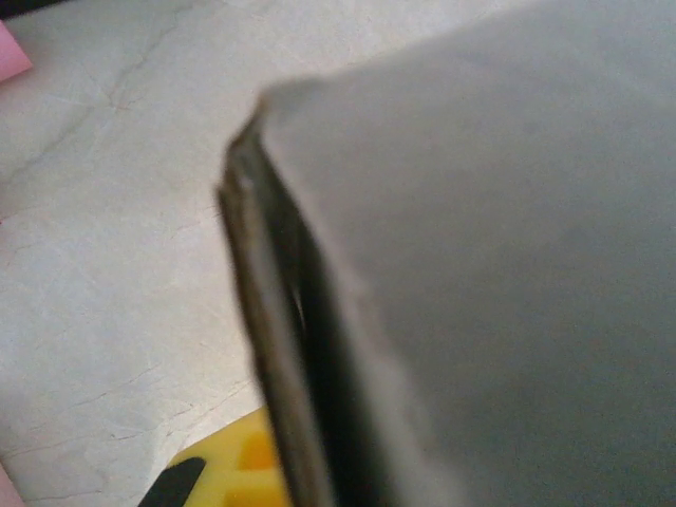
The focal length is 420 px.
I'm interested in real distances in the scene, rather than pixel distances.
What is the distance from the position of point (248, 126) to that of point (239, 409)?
142 millimetres

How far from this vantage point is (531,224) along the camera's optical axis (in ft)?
0.698

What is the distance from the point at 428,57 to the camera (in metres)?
0.232

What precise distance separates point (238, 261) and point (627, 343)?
0.611 feet

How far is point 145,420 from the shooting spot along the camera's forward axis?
0.197 metres

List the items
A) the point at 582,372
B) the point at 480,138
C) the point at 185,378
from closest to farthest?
the point at 582,372 → the point at 185,378 → the point at 480,138

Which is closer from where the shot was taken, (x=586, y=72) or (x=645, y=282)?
(x=645, y=282)

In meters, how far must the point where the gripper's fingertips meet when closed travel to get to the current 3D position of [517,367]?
0.118

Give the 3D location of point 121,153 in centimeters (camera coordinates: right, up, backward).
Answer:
(-9.9, 4.8, -19.5)

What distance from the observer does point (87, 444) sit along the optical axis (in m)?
0.191

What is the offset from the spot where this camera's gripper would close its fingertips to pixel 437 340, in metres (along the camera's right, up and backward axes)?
(0.046, -0.002, -0.089)

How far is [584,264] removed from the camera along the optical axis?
205 mm

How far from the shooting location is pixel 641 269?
8.06 inches

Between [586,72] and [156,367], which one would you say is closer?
[156,367]

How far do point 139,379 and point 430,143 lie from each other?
0.192 m

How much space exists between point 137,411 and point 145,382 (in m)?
0.014

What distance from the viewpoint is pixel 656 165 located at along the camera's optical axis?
228 millimetres

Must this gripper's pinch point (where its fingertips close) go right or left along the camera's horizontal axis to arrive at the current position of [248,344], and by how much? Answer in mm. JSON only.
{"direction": "left", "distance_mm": 42}

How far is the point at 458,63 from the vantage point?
0.236 m

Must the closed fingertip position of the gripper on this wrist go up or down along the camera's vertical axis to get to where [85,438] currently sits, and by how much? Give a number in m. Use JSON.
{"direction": "down", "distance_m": 0.050}

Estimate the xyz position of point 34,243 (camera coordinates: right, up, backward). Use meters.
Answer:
(-0.135, 0.005, -0.187)

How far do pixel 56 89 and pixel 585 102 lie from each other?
28.2 centimetres

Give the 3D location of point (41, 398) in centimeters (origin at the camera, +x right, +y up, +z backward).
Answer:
(-13.2, -6.6, -18.7)

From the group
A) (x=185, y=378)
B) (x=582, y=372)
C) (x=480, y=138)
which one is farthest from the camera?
(x=480, y=138)

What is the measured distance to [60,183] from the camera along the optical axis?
18.9cm

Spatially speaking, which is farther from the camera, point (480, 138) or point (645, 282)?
point (480, 138)

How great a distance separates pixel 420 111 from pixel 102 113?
0.162m
